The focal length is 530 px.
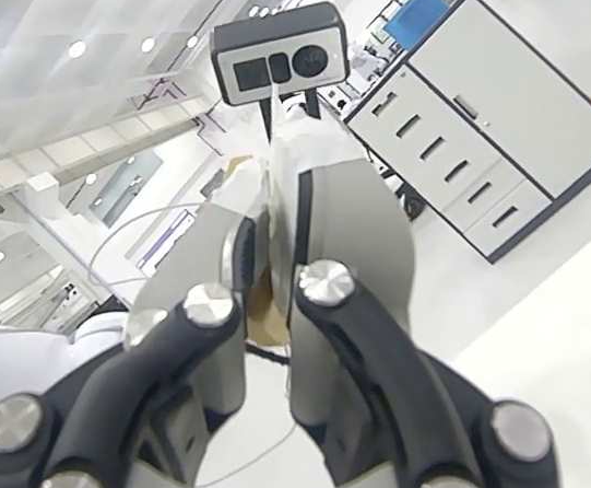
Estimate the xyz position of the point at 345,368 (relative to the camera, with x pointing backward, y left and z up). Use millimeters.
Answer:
(-91, -8, -19)

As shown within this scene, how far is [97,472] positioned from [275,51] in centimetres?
21.8

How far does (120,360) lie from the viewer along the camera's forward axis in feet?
0.270

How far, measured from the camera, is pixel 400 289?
0.106 m

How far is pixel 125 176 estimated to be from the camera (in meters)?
5.916

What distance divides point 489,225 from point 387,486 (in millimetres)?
2515

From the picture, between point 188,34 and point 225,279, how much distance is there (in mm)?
6489

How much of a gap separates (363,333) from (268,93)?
194mm

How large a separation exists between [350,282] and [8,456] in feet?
0.189

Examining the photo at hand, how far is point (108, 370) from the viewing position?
80 mm

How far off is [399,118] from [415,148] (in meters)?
0.151

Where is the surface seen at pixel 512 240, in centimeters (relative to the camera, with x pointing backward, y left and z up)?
(-243.4, -95.9, 3.2)

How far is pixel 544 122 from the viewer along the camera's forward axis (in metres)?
2.206

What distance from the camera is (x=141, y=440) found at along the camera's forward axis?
3.06 inches

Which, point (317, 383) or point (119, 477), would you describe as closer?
point (119, 477)

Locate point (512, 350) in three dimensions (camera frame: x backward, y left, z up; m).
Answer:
(-0.573, -0.219, -0.103)

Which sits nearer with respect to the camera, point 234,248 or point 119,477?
point 119,477

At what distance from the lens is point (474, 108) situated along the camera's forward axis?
2.234 meters

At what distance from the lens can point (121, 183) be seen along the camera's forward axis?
19.428 feet

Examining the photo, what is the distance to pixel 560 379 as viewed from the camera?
48.8 centimetres
